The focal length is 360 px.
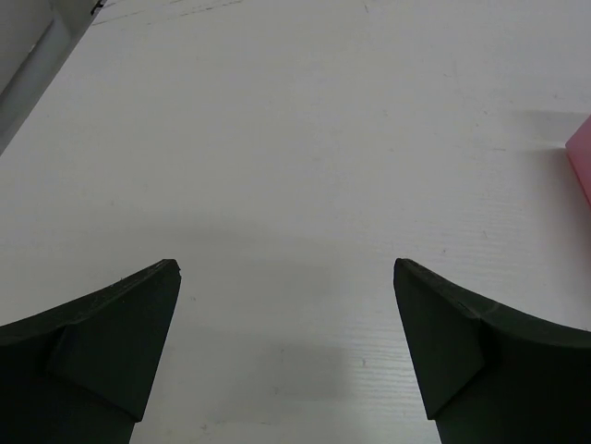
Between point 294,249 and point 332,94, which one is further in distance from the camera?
point 332,94

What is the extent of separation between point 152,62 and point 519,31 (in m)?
0.38

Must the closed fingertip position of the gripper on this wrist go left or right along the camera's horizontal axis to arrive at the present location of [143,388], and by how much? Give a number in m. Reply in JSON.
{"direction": "left", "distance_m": 0.045}

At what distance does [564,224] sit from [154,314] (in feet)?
0.89

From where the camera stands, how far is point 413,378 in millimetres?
197

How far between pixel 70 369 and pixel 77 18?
0.45 metres

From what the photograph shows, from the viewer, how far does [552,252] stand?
0.783ft

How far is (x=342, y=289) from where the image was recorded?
0.22 metres

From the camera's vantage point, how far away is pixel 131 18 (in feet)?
1.26

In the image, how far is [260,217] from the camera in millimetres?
251

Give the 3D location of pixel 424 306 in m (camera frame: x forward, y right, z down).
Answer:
(0.115, 0.040, 0.025)

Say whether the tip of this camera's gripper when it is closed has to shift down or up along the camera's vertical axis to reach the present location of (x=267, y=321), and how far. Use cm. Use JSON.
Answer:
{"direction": "down", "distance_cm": 3.9}

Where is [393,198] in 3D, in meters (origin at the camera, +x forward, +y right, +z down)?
(0.261, 0.069, -0.021)

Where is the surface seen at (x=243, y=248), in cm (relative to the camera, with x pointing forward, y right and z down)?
(23.8, -3.6, 1.4)

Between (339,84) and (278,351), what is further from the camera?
(339,84)

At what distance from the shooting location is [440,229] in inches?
9.74

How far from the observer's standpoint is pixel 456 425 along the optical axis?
3.65 inches

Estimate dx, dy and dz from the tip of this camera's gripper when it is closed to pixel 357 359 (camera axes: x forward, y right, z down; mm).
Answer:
(53, 39, 58)

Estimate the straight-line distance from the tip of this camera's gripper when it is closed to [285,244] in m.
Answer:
0.09

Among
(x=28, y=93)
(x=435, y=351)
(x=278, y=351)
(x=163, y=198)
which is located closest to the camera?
(x=435, y=351)

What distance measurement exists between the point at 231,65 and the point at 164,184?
0.15 metres

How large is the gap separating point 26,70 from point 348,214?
1.155ft

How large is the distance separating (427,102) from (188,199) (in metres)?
0.22

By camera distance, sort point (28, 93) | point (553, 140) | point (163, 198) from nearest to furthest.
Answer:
point (163, 198), point (553, 140), point (28, 93)

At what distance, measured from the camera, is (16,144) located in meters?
0.29

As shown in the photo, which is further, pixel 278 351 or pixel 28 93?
pixel 28 93

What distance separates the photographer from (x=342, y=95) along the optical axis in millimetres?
319
